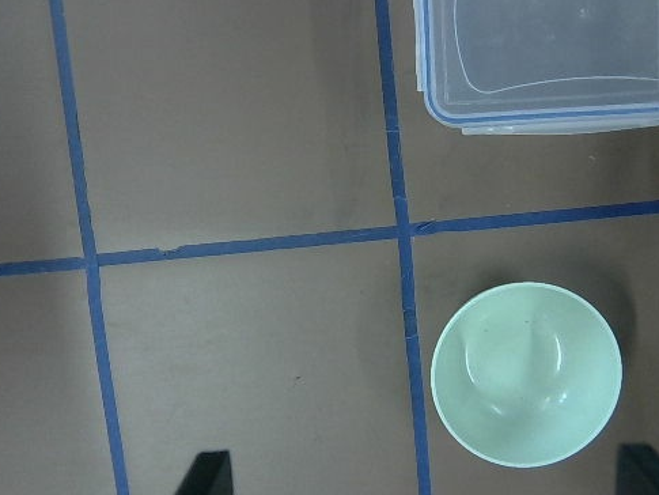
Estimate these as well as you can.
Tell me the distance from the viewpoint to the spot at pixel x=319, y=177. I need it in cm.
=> 48.9 centimetres
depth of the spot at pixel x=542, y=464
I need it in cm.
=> 44.7 centimetres
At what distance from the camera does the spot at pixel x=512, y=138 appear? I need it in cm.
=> 47.2 centimetres
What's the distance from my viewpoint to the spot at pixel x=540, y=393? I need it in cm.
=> 48.9 centimetres
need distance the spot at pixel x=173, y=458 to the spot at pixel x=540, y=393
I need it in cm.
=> 29.9 centimetres
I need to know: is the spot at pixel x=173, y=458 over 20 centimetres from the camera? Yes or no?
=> yes
